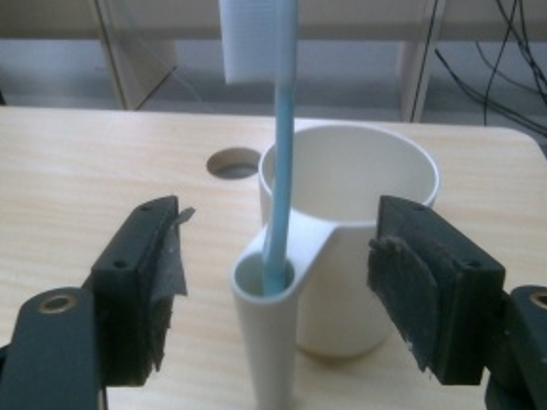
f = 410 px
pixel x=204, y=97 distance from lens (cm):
175
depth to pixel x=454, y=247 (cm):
8
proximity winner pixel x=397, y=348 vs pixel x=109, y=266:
pixel x=109, y=266
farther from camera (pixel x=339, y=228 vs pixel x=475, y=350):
pixel x=339, y=228
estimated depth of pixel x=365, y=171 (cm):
22
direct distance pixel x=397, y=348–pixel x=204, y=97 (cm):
165
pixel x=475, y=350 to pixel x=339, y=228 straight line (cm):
8
